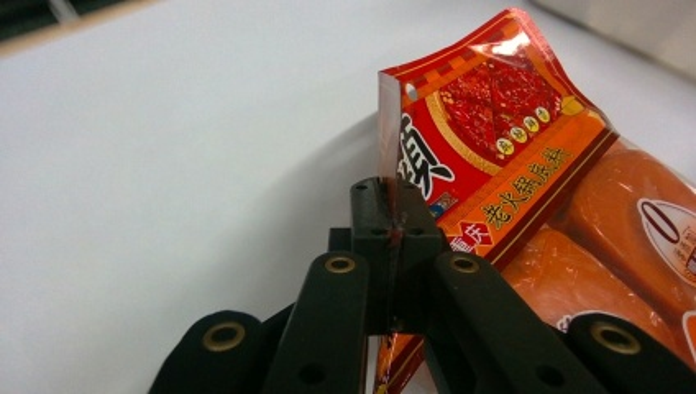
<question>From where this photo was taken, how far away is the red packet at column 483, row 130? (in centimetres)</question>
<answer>The depth is 15 centimetres.</answer>
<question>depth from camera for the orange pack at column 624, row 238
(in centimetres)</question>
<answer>It's about 12 centimetres away.</answer>
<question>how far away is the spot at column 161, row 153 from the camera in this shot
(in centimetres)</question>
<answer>19 centimetres.</answer>
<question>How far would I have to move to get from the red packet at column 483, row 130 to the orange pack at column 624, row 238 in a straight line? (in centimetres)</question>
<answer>About 7 centimetres apart.</answer>
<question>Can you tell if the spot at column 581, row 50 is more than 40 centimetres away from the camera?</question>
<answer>nope</answer>
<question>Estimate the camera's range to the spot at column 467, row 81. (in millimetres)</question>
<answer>Roughly 162 millimetres.</answer>
